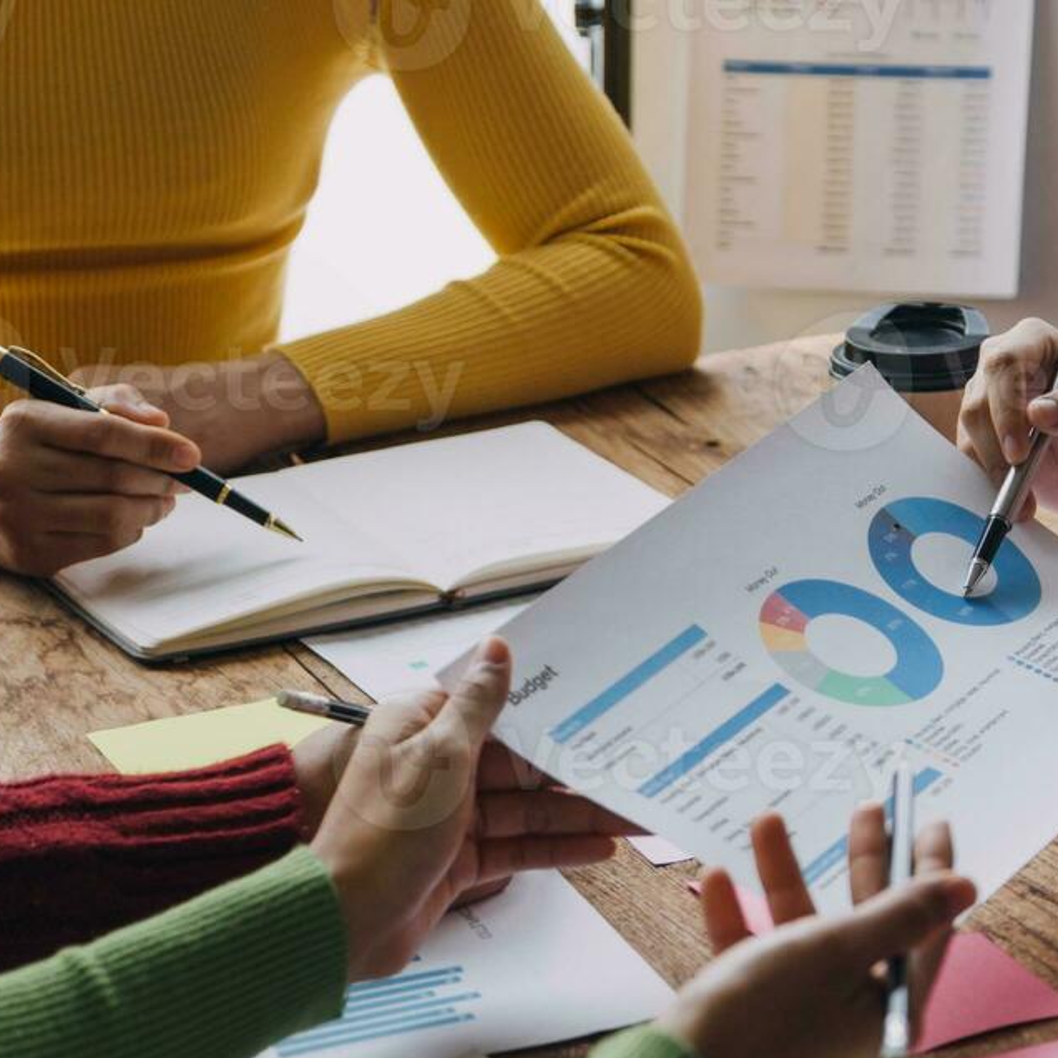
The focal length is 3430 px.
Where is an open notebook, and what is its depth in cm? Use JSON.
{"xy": [364, 545], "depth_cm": 151.3}
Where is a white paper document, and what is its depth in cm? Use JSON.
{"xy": [842, 656], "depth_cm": 126.8}
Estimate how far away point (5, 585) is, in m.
1.501
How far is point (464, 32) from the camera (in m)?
1.775
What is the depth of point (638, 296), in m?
1.775
